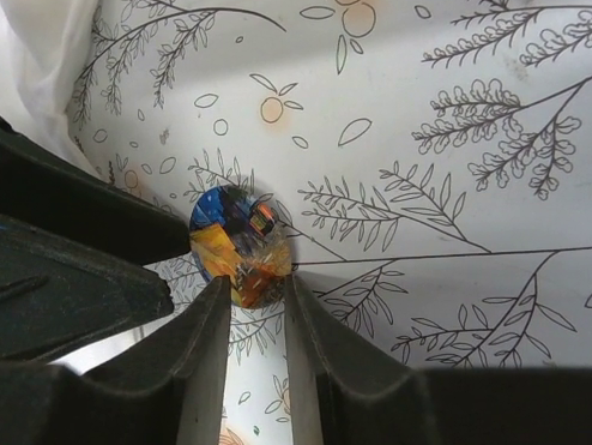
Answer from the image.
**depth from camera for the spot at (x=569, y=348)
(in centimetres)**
That's 11.1 cm.

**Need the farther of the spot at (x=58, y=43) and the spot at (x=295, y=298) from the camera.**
My answer is the spot at (x=58, y=43).

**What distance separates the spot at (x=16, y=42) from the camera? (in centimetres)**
It's 21.0 cm away.

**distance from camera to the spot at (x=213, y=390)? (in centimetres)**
Roughly 11.2 cm from the viewpoint.

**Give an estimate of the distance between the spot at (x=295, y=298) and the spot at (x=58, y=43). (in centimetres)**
Somewhere around 14.9 cm.

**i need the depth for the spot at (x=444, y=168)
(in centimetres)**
Its depth is about 12.1 cm.

